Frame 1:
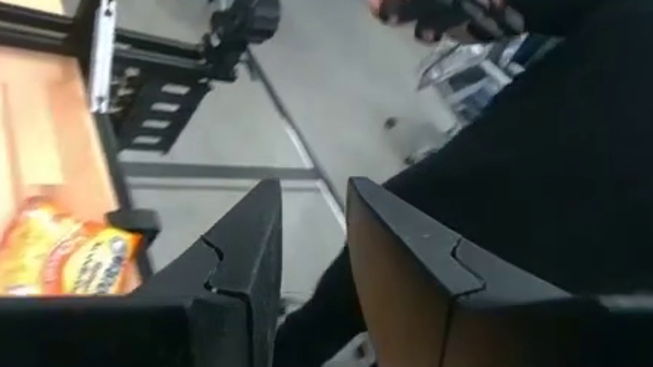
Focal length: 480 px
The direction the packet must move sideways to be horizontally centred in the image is right.
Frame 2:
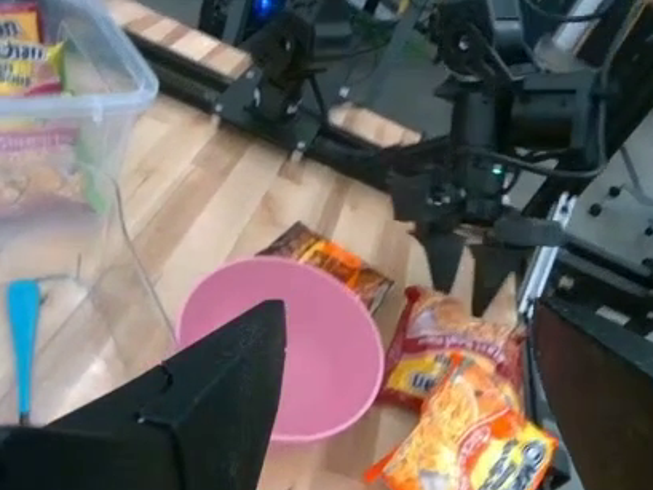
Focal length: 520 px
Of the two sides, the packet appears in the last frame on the right.
